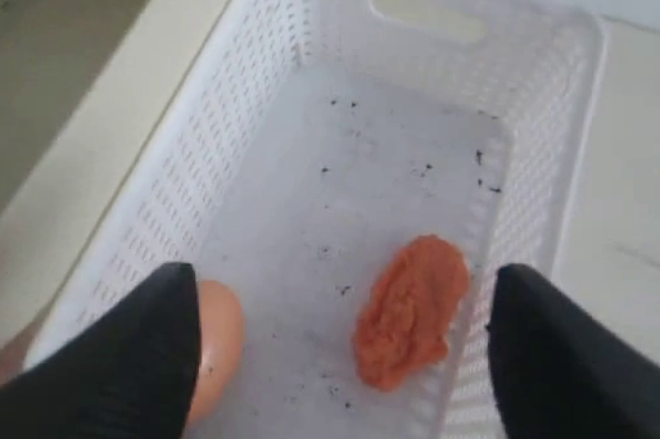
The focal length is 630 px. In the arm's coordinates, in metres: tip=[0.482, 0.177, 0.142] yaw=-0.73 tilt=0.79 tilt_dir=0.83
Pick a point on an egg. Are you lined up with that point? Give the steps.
Egg: at (215, 343)
Where the gripper would land if it went straight down: (332, 375)
Gap right in the picture ≈ -0.044 m
Gap up in the picture ≈ 0.009 m
Picture right, in the arm's axes = (cos(yaw), sin(yaw)) = (cos(-0.73), sin(-0.73)) = (0.745, -0.667)
Picture up, in the arm's axes = (-sin(yaw), cos(yaw)) = (0.667, 0.745)
Move = gap right × picture right + gap up × picture up = -0.044 × (0.745, -0.667) + 0.009 × (0.667, 0.745) = (-0.027, 0.036) m
Target = tip + move = (0.482, 0.177) + (-0.027, 0.036) = (0.455, 0.213) m
Length of the move = √((-0.027)² + 0.036²) = 0.045 m
Lined up (within 0.02 m)? 0.045 ≥ 0.02, so no
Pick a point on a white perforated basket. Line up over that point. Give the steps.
White perforated basket: at (550, 107)
Where the gripper would land if it went straight down: (332, 375)
Gap right in the picture ≈ 0.095 m
Gap up in the picture ≈ 0.109 m
Picture right, in the arm's axes = (cos(yaw), sin(yaw)) = (cos(-0.73), sin(-0.73)) = (0.745, -0.667)
Picture up, in the arm's axes = (-sin(yaw), cos(yaw)) = (0.667, 0.745)
Move = gap right × picture right + gap up × picture up = 0.095 × (0.745, -0.667) + 0.109 × (0.667, 0.745) = (0.143, 0.018) m
Target = tip + move = (0.482, 0.177) + (0.143, 0.018) = (0.625, 0.195) m
Length of the move = √(0.143² + 0.018²) = 0.144 m
Lined up before the move (within 0.02 m)? 0.144 ≥ 0.02, so no
